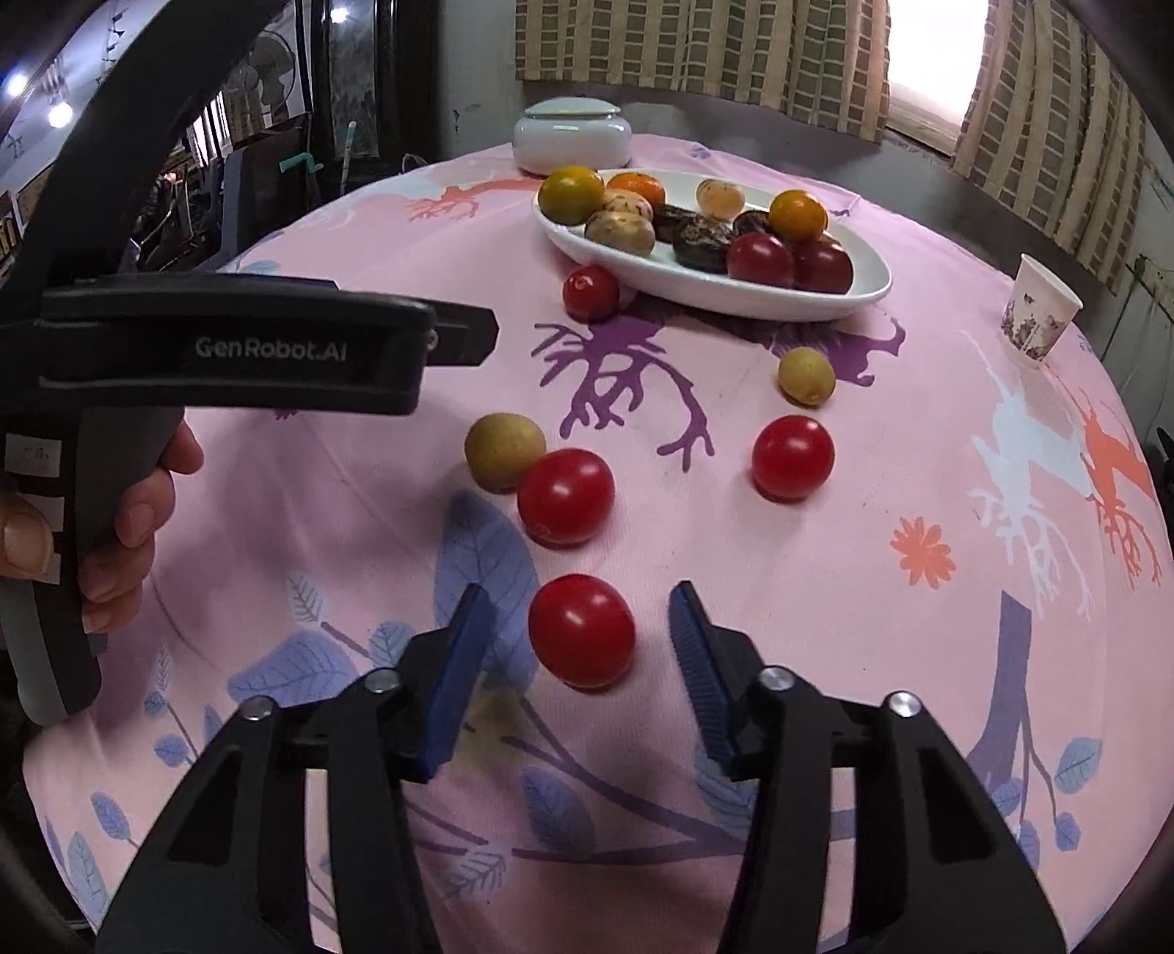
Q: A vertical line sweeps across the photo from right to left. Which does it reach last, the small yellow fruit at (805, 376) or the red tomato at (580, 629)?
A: the red tomato
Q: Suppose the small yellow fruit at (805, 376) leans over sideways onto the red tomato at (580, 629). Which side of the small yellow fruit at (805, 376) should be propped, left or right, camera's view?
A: left
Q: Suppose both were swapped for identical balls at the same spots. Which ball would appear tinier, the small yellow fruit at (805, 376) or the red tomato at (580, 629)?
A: the small yellow fruit
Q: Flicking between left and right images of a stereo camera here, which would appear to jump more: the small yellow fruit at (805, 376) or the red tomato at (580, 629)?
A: the red tomato
